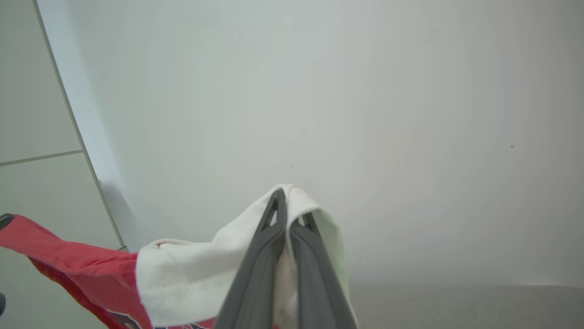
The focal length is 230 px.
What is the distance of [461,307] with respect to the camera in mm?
343

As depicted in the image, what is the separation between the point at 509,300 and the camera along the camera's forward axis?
331 mm

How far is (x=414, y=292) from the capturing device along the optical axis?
0.397m

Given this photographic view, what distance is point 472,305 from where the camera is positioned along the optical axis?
1.118ft

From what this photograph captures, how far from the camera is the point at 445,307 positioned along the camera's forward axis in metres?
0.351

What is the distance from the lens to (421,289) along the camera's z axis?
400 millimetres

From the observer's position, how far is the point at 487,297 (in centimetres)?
34.8

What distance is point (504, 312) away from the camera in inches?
12.35

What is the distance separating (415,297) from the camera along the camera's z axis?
387 millimetres
